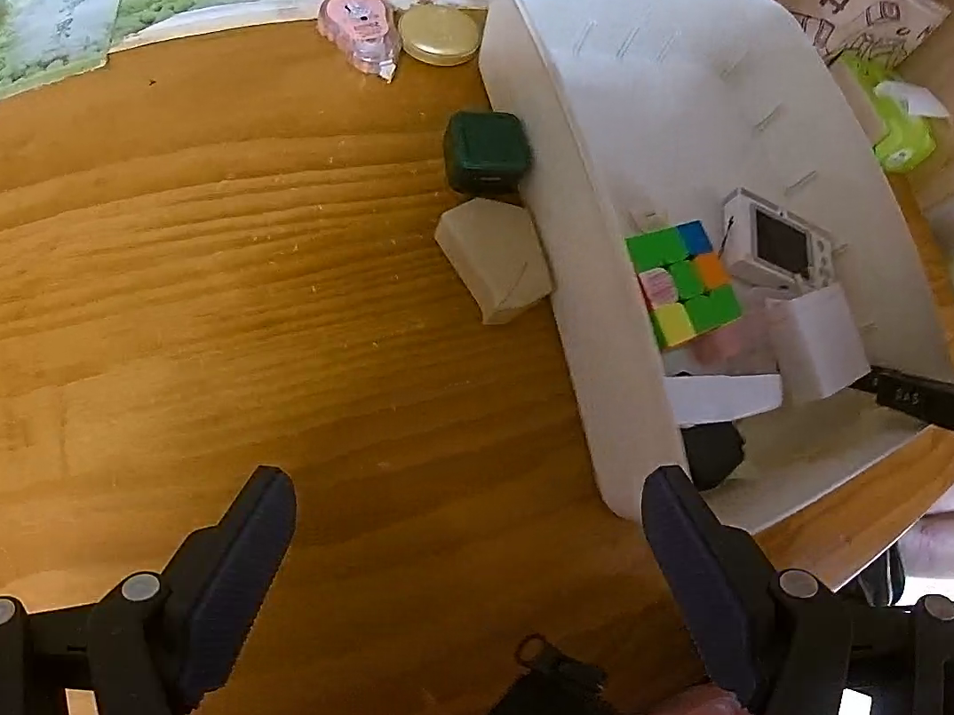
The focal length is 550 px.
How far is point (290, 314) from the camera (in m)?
0.252
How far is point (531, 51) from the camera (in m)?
0.234
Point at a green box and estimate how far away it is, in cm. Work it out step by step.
Pixel: (484, 146)
Edges: (443, 153), (530, 153)
Apparent size = 530 - 443 = 87 px
True size ≈ 4.3 cm
Depth = focal length * true size / apparent size = 550 * 4.3 / 87 = 27.2 cm
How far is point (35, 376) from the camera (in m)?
0.212
